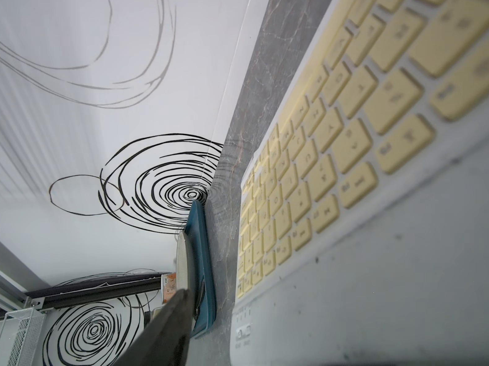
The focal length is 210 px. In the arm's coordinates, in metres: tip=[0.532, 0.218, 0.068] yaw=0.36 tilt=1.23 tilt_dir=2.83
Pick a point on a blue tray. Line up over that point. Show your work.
Blue tray: at (198, 233)
Spot straight below the gripper: (316, 288)
Offset right in the picture ≈ -0.334 m
Offset up in the picture ≈ 0.005 m
Picture right, in the arm's axes = (cos(yaw), sin(yaw)) = (cos(0.36), sin(0.36)) = (0.936, 0.352)
Picture up, in the arm's axes = (-sin(yaw), cos(yaw)) = (-0.352, 0.936)
Move = offset right × picture right + offset up × picture up = -0.334 × (0.936, 0.352) + 0.005 × (-0.352, 0.936) = (-0.314, -0.113) m
New position = tip + move = (0.532, 0.218) + (-0.314, -0.113) = (0.218, 0.105) m
Distance to move = √((-0.314)² + (-0.113)²) = 0.334 m
Lined up already (within 0.02 m)? 0.334 ≥ 0.02, so no
